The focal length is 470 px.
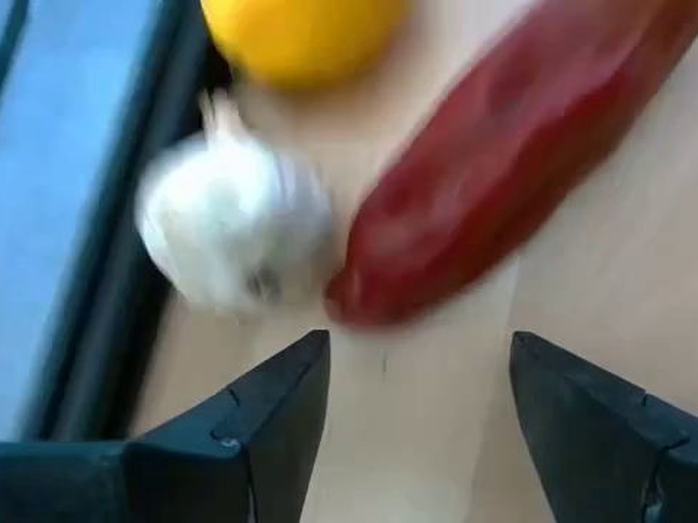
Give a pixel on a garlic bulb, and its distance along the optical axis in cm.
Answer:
[234,218], 10.9 cm

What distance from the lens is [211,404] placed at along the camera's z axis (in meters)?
0.070

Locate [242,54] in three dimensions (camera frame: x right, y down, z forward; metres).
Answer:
(-0.027, -0.052, 0.121)

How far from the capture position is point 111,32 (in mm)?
171

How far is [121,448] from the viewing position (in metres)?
0.037

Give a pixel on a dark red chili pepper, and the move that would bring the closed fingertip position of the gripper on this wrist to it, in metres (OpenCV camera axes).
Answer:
[509, 153], offset (0.018, -0.044, -0.006)

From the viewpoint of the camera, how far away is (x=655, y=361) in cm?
11.4

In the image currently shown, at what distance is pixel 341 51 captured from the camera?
124mm

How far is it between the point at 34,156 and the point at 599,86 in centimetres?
18.2

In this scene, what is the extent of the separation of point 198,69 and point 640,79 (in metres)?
0.120

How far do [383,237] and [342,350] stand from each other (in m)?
0.039

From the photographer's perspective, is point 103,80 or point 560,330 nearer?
point 560,330

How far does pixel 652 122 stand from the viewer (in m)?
0.125

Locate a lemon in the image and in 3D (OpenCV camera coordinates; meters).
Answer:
[301, 34], at (-0.011, -0.056, 0.118)

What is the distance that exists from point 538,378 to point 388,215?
1.94 inches

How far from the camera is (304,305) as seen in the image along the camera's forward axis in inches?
5.43

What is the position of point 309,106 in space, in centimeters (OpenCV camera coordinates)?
(-1.2, -4.9, 15.0)

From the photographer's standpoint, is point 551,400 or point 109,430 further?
point 109,430

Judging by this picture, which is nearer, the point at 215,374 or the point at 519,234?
the point at 519,234

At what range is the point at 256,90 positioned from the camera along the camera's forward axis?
155 mm
